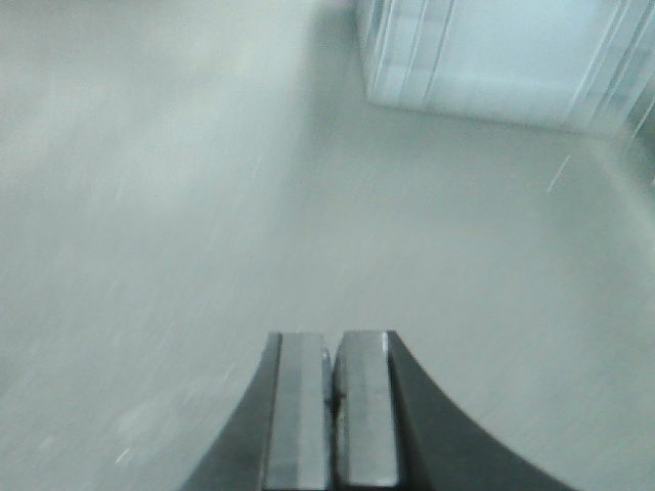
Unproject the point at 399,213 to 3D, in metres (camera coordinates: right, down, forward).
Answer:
(0.074, -0.015, 0.517)

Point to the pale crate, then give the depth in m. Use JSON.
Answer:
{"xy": [490, 52], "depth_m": 0.686}

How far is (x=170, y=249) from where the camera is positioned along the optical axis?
16.54 inches

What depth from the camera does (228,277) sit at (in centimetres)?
40.4

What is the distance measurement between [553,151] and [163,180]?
502 mm

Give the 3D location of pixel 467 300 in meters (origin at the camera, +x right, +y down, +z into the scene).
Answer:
(0.118, 0.061, 0.426)

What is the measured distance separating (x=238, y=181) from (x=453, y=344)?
269 mm

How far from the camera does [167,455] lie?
28.4cm

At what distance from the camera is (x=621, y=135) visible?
0.759m

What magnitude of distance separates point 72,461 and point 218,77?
0.574 meters

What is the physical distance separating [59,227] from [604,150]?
0.678 meters

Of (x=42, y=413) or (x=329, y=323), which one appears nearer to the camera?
(x=42, y=413)

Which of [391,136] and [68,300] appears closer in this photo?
[68,300]

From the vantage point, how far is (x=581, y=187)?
0.616m

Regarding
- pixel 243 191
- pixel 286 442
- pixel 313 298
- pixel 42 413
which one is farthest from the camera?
pixel 243 191

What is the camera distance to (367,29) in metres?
0.843

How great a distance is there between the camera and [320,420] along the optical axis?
84 mm

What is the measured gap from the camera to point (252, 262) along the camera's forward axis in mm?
423
